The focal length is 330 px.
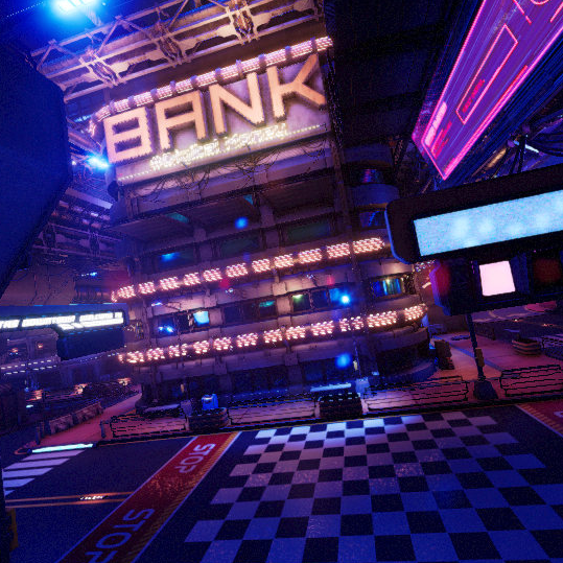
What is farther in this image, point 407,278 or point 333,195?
point 407,278

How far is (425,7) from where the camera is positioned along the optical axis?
11744 millimetres

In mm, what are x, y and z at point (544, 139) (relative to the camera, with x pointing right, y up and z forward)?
(9998, 5399, 12565)

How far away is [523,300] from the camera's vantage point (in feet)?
13.6

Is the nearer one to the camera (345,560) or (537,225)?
(537,225)

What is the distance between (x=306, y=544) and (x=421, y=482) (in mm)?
4310

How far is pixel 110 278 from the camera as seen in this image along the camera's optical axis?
5817 centimetres

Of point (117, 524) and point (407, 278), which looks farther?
point (407, 278)

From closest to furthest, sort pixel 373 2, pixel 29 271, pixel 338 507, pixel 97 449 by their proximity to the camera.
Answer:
1. pixel 338 507
2. pixel 373 2
3. pixel 97 449
4. pixel 29 271

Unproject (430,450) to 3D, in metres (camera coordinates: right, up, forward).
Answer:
(5.68, -6.40, 12.60)

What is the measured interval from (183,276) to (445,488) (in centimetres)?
1878

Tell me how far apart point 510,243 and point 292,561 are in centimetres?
889

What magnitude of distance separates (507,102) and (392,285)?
1282cm

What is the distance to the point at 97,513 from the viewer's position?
12270 mm

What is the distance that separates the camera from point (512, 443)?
39.7ft

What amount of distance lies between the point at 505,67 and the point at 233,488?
16.9 meters

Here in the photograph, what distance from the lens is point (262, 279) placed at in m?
23.0

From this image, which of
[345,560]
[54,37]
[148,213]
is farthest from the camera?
[54,37]

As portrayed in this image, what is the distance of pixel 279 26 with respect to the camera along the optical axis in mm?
21359

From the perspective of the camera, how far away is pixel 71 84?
23.5 metres

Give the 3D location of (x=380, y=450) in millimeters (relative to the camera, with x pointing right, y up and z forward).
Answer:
(3975, -6744, 13292)

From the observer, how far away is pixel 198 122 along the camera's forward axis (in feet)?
73.5

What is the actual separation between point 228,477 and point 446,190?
13.3 metres
